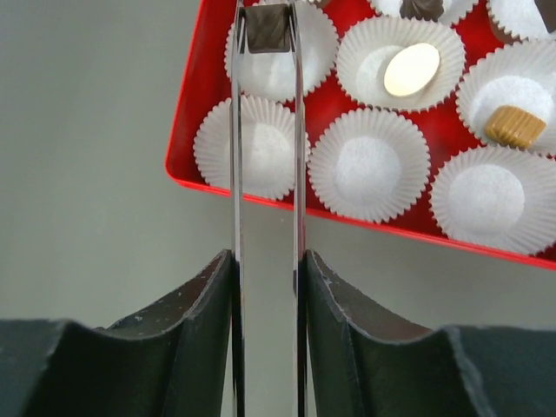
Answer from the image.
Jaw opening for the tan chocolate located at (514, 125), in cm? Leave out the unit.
2.7
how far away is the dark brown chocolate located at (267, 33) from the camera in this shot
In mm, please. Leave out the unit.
157
